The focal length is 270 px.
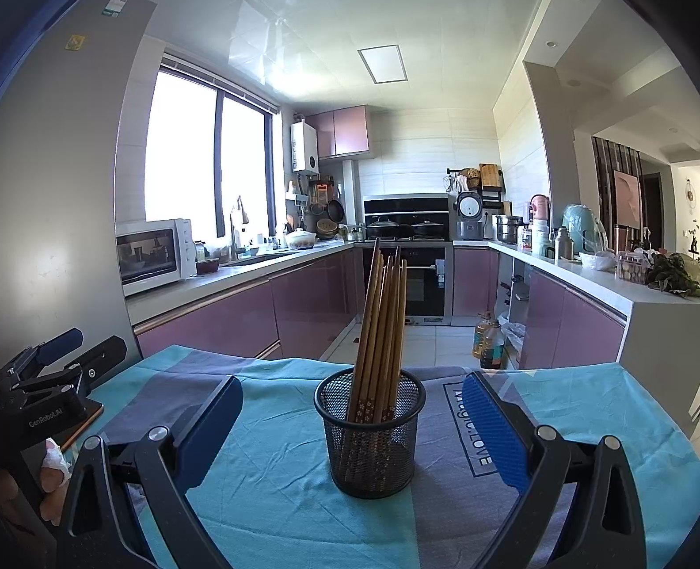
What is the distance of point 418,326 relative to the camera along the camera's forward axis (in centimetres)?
254.1

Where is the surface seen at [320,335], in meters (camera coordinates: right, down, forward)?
(-0.207, 0.351, 1.855)

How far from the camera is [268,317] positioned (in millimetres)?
1246

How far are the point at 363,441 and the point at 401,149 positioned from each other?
10.330 ft

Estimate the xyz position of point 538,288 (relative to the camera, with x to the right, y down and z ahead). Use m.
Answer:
(0.915, 0.006, 1.097)

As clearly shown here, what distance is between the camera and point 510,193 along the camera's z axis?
234.6 cm

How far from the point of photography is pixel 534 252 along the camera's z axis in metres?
1.39

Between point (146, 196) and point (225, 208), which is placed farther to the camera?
point (225, 208)

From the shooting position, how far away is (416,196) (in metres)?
2.74

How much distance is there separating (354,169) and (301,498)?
10.381ft

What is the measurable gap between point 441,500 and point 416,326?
2.45 m

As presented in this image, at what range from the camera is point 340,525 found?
15.9 centimetres

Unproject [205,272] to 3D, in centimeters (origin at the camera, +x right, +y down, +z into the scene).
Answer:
(-68.1, -6.5, 115.4)

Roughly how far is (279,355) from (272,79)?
2212 millimetres

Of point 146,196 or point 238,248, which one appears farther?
point 238,248

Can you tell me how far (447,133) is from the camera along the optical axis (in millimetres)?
2602

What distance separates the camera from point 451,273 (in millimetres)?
2373

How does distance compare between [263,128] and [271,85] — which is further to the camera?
[263,128]

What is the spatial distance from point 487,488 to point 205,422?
24.4 centimetres

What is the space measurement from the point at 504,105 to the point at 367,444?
2983 millimetres

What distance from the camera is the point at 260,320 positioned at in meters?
1.19

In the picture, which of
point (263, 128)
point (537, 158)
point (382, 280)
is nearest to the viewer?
point (382, 280)

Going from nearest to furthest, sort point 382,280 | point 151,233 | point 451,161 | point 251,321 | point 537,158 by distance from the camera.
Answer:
point 382,280
point 151,233
point 251,321
point 537,158
point 451,161
